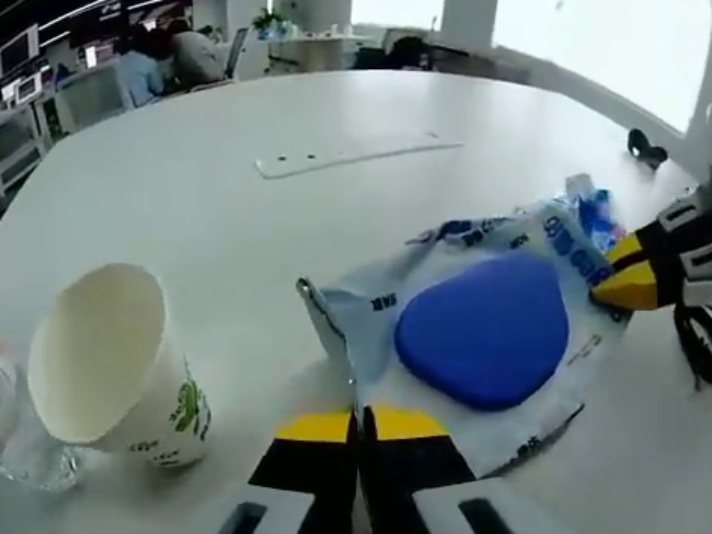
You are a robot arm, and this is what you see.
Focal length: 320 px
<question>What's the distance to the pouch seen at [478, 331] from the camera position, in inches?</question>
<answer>About 5.8 inches.</answer>
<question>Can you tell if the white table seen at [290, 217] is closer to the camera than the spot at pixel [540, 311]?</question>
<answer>nope</answer>
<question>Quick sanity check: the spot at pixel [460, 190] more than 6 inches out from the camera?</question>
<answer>yep</answer>
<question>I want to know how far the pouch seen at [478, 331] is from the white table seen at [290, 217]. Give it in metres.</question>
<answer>I'd say 0.183 metres.</answer>
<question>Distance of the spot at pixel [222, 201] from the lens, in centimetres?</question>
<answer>Depth: 28.3 centimetres.</answer>
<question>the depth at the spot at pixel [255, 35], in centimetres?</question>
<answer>Somewhere near 244.6 centimetres.</answer>
